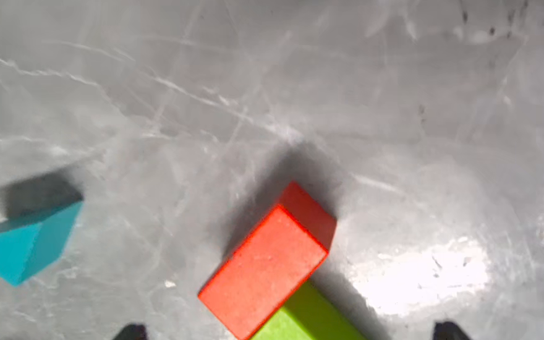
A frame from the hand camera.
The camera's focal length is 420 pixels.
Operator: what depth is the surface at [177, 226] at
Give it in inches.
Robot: 8.9 inches
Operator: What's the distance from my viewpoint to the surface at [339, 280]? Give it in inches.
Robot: 8.3 inches
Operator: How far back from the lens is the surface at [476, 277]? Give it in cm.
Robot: 19.4 centimeters
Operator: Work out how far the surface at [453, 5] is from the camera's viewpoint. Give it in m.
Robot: 0.168 meters
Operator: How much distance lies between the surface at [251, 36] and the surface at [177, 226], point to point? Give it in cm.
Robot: 10.1 centimeters
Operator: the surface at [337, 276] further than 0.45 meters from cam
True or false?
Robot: false
